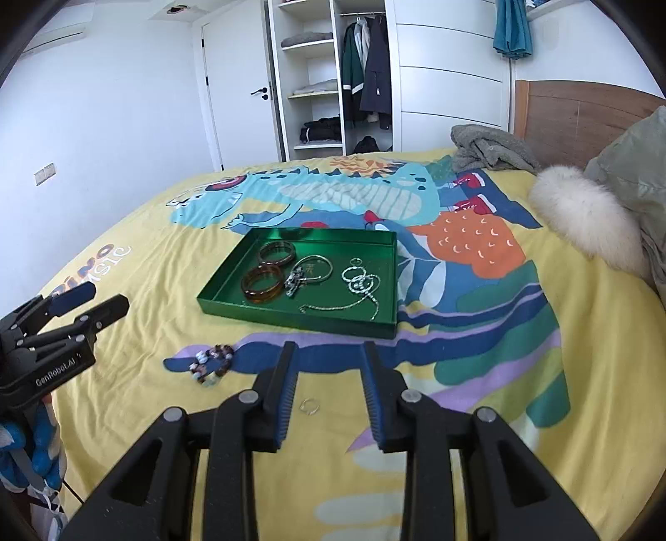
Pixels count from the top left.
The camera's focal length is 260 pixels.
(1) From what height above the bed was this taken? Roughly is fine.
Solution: The camera is at 27 centimeters.
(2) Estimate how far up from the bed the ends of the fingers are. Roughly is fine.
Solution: The tips are 16 centimeters up.
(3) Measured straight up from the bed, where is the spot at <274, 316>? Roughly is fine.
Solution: Its height is 2 centimeters.
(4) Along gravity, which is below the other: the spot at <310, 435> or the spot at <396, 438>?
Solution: It's the spot at <310, 435>.
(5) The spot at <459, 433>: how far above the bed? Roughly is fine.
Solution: It's 19 centimeters up.
